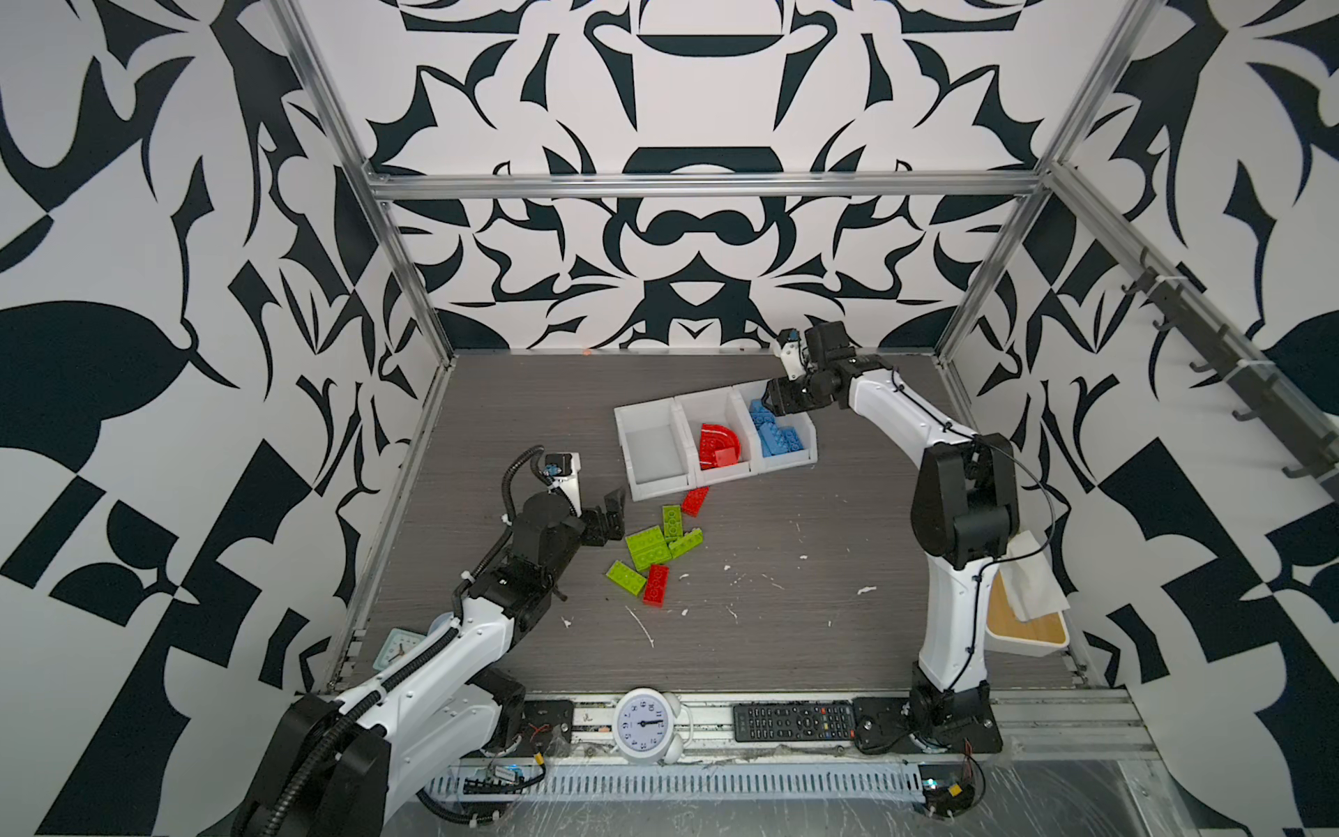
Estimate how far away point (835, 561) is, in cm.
94.8
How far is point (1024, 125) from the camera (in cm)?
90.2
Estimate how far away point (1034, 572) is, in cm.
82.9
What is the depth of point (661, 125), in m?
0.895
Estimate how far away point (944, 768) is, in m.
0.726
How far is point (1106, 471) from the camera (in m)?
0.818
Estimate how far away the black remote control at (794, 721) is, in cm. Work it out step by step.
Actual span ≈ 18.0 cm
Edge pixels: (732, 721), (857, 721)
Span in the image = 857 - 732 = 125 px
Focal length ≈ 530 px
Depth = focal length * actual span / span in the image = 530 * 18.0 / 125 = 76.3 cm
